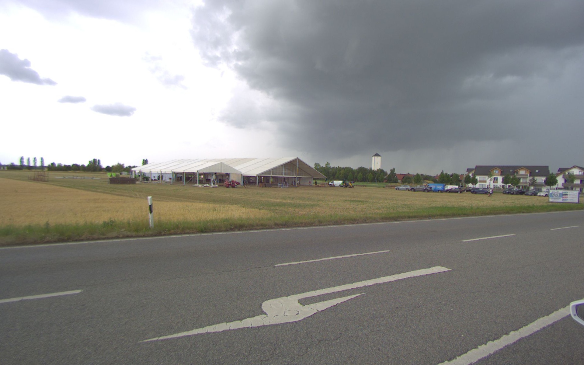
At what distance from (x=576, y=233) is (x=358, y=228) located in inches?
284

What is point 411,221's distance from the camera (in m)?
12.3

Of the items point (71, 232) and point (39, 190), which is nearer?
point (71, 232)

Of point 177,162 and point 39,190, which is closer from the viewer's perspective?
point 39,190

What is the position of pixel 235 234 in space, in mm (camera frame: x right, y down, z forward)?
(-1673, 1351, 8537)

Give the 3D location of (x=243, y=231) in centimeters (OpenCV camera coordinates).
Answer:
(-152, 134, 891)

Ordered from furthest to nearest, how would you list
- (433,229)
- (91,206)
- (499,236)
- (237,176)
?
(237,176) > (91,206) > (433,229) > (499,236)

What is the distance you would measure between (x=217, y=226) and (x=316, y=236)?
323 centimetres

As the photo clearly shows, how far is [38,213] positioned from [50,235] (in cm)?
633

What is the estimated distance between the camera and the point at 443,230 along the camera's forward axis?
9.82 metres

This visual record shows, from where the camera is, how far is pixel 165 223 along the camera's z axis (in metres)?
8.85

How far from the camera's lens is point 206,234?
8.14m

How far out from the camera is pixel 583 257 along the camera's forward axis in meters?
6.53

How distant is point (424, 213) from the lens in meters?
15.1

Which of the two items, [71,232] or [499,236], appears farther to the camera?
[499,236]

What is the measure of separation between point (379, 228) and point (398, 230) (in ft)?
2.22

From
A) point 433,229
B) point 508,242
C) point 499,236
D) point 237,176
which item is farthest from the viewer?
point 237,176

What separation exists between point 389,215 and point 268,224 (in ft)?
20.4

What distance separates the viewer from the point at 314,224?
426 inches

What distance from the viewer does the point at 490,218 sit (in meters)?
14.2

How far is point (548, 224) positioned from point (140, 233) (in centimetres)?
1501

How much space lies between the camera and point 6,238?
685 cm

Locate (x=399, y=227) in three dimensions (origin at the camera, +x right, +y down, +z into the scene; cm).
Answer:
(366, 142, 1040)
